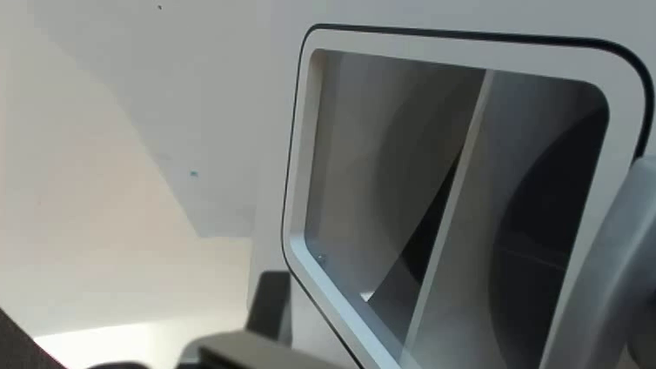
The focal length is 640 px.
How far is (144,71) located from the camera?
404mm

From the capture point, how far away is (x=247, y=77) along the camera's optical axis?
43.4cm

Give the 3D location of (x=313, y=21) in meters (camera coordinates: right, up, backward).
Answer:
(-0.008, 0.092, -0.364)

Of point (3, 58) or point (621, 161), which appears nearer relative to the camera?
point (621, 161)

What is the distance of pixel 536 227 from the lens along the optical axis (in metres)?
0.252

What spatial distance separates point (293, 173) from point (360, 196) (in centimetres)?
4.3

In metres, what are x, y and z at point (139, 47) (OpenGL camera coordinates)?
(-0.115, 0.084, -0.398)

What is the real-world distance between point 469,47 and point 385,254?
0.169m

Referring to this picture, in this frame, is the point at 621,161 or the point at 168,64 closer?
the point at 621,161

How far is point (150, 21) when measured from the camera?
1.296 ft

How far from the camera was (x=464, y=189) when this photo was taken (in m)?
0.270

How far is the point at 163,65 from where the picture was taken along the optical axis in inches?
16.05

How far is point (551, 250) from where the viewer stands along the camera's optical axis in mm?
242

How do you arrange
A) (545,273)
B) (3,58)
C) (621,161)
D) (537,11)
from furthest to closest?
(3,58)
(545,273)
(537,11)
(621,161)

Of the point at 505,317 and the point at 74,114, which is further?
the point at 74,114

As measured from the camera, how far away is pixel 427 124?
0.369 metres

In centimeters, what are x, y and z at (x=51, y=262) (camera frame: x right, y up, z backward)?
(-18.2, -5.2, -42.4)

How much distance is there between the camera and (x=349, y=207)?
1.258 ft

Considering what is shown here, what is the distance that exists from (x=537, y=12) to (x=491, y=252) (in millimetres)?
106

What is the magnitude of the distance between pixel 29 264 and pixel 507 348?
0.309 meters

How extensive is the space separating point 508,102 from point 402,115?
11.6 centimetres

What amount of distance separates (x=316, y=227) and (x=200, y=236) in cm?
11.6

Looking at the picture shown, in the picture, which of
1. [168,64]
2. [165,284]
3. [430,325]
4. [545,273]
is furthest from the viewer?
[165,284]
